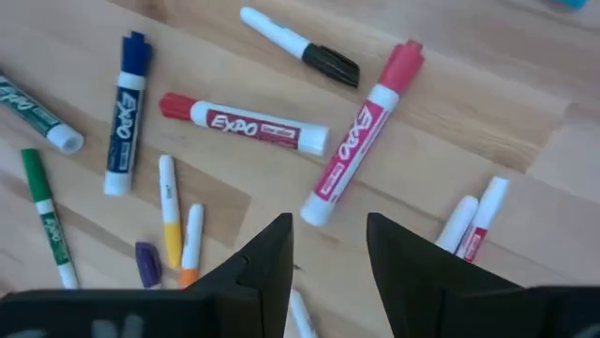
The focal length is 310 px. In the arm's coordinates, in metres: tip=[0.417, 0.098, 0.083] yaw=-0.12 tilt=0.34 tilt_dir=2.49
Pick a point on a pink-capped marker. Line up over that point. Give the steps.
Pink-capped marker: at (359, 129)
Spot straight below the gripper: (357, 176)
Offset right in the picture ~ 0.000 m
Offset up in the picture ~ 0.029 m
Picture right, in the arm's axes = (cos(yaw), sin(yaw)) = (cos(-0.12), sin(-0.12)) = (0.993, -0.120)
Picture up, in the arm's axes = (-sin(yaw), cos(yaw)) = (0.120, 0.993)
Move = offset right * picture right + offset up * picture up = 0.000 * (0.993, -0.120) + 0.029 * (0.120, 0.993) = (0.003, 0.029) m
Goal = tip + move = (0.417, 0.098) + (0.003, 0.029) = (0.420, 0.127) m
Length of the move = sqrt(0.003**2 + 0.029**2) = 0.029 m
Lined up already (within 0.02 m)? 0.029 >= 0.02, so no
